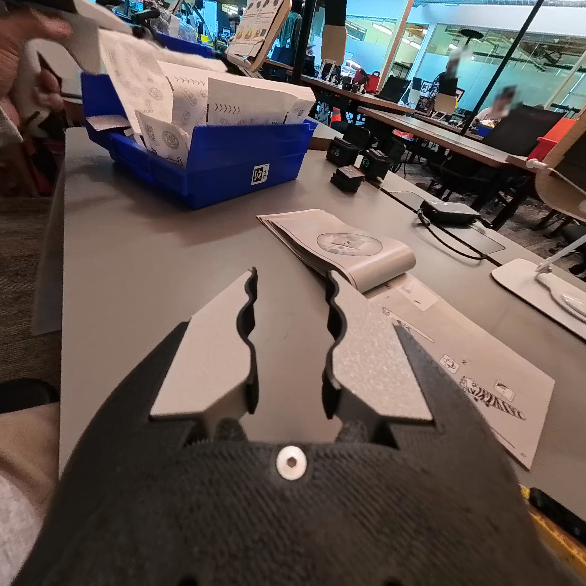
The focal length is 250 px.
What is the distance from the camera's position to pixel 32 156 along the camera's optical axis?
129.0 cm

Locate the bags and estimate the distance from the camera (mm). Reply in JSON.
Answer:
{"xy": [247, 101], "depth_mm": 311}

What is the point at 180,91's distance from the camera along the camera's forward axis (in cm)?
30.7

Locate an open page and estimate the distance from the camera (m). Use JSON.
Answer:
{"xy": [460, 364], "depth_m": 0.239}

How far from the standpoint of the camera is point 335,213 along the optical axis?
0.433 meters

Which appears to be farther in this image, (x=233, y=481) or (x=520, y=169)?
(x=520, y=169)

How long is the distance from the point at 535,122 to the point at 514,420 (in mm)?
2824

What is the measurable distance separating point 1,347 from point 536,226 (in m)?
4.878

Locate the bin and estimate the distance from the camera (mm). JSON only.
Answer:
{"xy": [222, 158], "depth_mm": 316}

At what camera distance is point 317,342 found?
222mm

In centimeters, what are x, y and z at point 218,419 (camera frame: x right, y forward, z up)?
(-2.0, 6.5, -3.3)

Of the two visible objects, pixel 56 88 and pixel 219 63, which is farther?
pixel 219 63

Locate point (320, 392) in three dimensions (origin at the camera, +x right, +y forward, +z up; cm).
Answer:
(2.1, 18.9, -7.6)

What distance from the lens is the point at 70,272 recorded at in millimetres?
216

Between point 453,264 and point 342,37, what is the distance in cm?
265.7

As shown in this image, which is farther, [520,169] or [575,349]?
[520,169]

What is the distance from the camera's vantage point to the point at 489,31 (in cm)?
486.7

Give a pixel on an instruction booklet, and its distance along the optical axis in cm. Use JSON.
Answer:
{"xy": [345, 250], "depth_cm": 30.3}

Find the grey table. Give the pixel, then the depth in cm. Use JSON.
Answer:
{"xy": [142, 269], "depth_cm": 23.8}

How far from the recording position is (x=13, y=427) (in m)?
0.182

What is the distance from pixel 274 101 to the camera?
0.343 metres

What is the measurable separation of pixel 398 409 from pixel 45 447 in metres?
0.243
